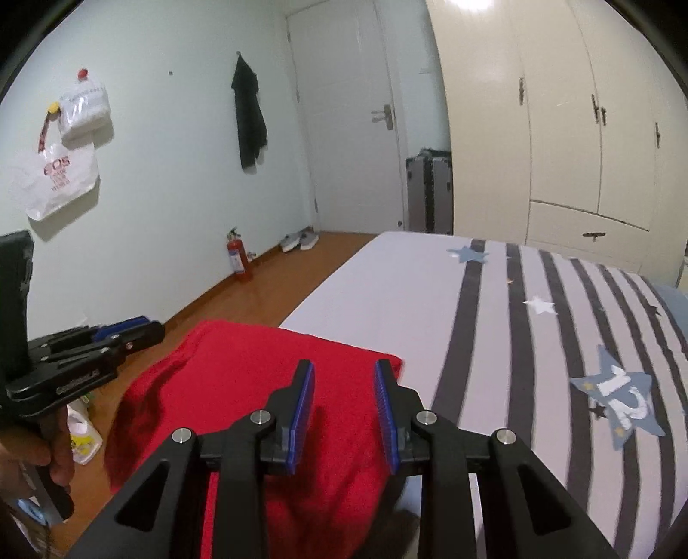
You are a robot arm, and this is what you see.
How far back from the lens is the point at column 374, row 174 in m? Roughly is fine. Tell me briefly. Approximately 1.8 m.
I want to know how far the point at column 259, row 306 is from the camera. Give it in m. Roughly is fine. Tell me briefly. It's roughly 1.5 m from the lens.
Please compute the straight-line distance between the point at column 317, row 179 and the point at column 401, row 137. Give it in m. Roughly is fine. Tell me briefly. Looks like 0.8 m.
